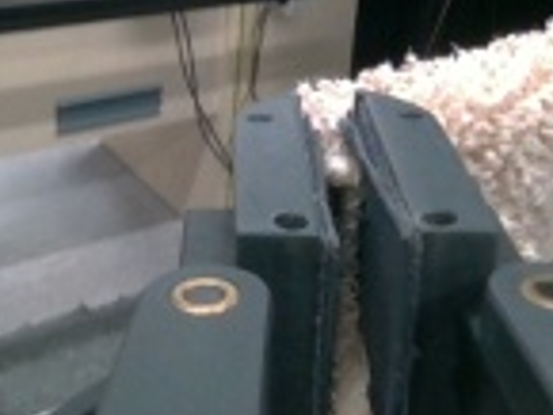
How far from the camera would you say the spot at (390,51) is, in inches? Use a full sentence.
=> The spot at (390,51) lies at roughly 56.1 in from the camera.
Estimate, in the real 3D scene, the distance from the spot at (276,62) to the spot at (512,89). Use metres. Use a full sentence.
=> The distance from the spot at (276,62) to the spot at (512,89) is 1.529 m.
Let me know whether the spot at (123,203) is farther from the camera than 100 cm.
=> yep
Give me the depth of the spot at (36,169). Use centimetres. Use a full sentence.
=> Relative to the camera, the spot at (36,169) sits at a depth of 202.5 cm.
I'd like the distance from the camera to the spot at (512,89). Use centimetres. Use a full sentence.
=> The spot at (512,89) lies at roughly 15.5 cm from the camera.
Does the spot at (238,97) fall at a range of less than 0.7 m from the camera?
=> nope
